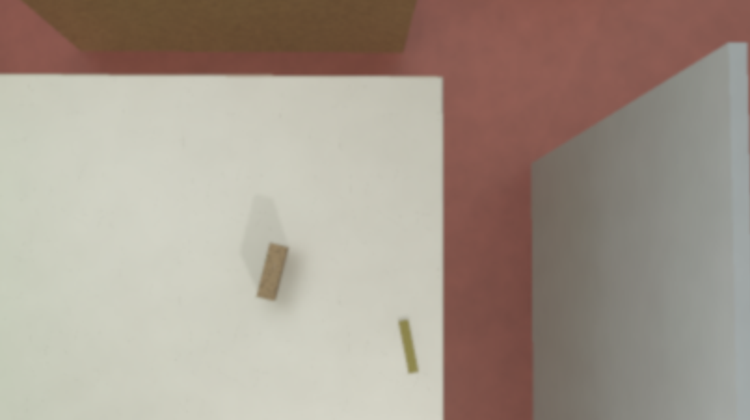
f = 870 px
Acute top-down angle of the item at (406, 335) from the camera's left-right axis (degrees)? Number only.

79

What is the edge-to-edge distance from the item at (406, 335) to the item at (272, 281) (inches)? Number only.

6.0

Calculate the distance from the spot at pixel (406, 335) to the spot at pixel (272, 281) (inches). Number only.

7.0

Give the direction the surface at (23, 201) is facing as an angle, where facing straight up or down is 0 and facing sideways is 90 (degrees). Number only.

0

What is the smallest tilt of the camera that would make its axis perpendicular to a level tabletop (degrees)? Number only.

5

